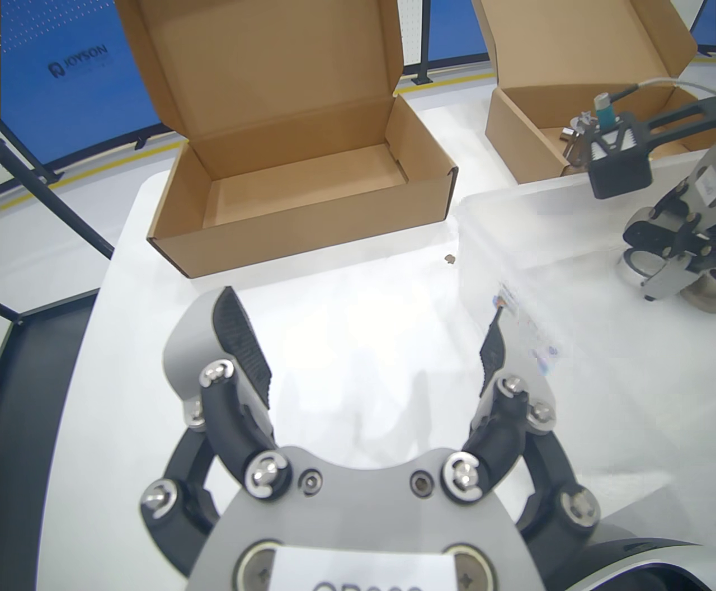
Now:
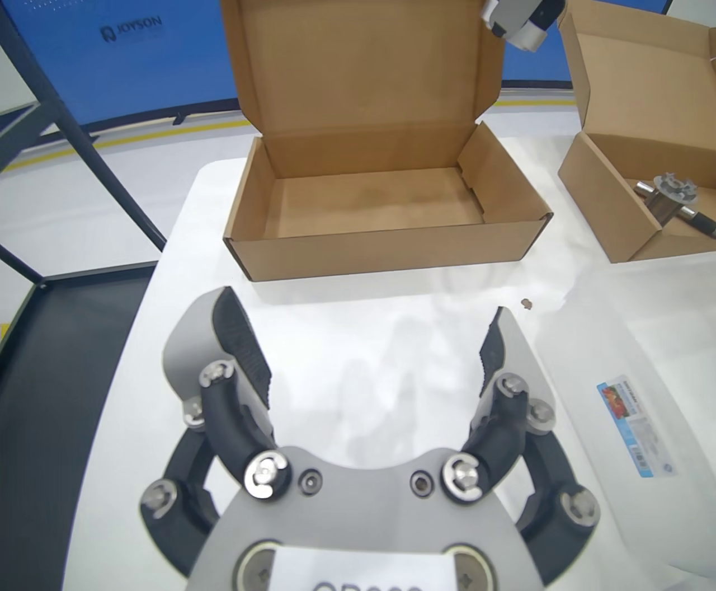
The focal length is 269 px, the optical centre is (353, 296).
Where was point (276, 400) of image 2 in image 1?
hidden
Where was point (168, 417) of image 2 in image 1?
[124, 451]
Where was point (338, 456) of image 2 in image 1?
hidden
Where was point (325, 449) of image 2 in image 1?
hidden
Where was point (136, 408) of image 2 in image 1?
[94, 445]
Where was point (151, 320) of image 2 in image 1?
[105, 353]
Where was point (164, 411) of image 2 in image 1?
[120, 445]
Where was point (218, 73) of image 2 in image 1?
hidden
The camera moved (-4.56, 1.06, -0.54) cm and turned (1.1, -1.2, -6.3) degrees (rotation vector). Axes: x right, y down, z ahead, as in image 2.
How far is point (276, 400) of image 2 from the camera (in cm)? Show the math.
Same point in image 1: hidden, so can't triangulate
Depth by eye ≈ 22.5 cm
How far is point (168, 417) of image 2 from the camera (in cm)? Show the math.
Same point in image 1: (124, 451)
Lens distortion: too large to triangulate
Depth by eye ≈ 22.3 cm
